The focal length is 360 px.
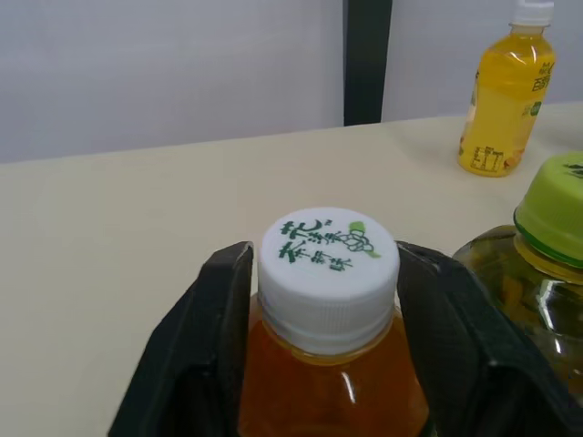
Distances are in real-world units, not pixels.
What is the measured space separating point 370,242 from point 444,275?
18 mm

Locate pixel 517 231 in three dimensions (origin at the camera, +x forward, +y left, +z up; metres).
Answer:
(0.099, -0.062, -0.003)

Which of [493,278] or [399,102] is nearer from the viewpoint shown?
[493,278]

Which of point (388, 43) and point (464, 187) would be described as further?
point (388, 43)

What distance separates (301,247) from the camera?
8.5cm

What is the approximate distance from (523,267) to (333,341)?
58mm

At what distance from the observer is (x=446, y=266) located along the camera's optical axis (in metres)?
0.082

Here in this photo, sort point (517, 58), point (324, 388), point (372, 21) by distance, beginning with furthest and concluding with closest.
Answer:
point (372, 21) > point (517, 58) > point (324, 388)

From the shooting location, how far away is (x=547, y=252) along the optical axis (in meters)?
0.090

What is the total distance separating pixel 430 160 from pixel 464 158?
0.121 ft

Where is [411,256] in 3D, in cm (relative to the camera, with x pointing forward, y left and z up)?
(8.7, -2.9, -0.9)

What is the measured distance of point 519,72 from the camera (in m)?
0.317

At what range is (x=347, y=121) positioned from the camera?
66.7cm

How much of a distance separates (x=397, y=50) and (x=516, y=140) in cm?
33.7

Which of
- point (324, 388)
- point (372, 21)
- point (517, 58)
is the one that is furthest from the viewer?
point (372, 21)

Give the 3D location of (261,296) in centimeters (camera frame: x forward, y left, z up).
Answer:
(8.3, 0.7, -1.8)

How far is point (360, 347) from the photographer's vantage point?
8.0cm

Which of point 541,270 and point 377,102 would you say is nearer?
point 541,270

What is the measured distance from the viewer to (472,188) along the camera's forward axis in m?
0.367

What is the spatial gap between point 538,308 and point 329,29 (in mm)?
593

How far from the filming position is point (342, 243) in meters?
0.086

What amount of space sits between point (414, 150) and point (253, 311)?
0.395 metres

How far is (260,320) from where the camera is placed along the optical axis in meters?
0.089
